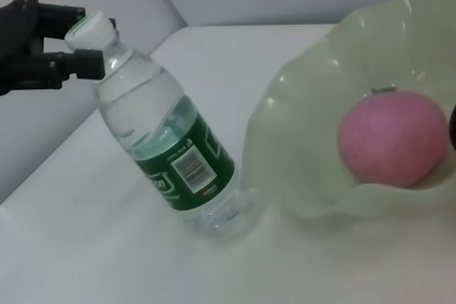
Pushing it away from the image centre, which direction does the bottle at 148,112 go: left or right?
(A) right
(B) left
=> B
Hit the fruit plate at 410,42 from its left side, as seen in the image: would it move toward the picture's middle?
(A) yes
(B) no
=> B
